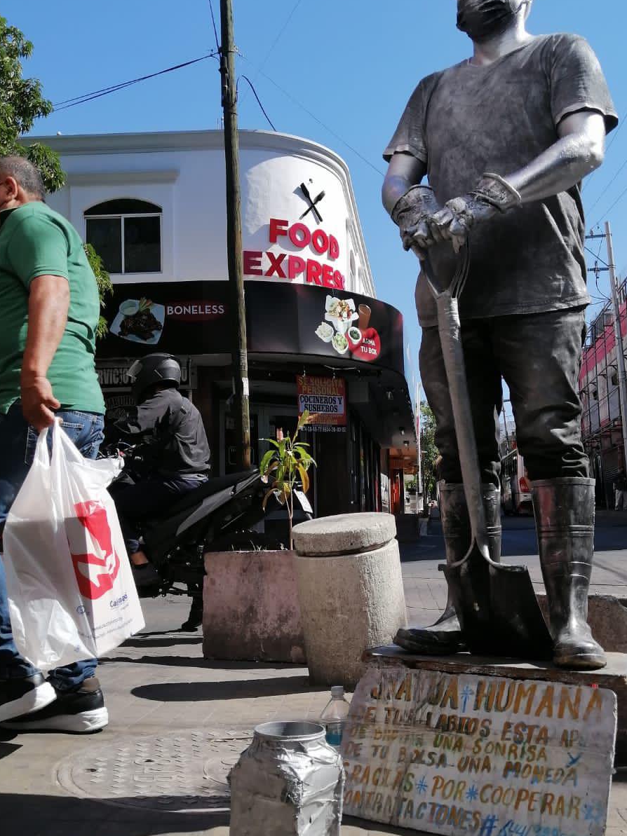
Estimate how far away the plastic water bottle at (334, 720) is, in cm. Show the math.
Endpoints: (341, 686), (328, 743)
Actual span ≈ 20.7 cm
Span in pixels = √((341 − 328)² + (743 − 686)²) = 58 px
Focal length ≈ 890 px
Depth = focal length × actual span ÷ span in pixels = 890 × 20.7 ÷ 58 = 317.6 cm
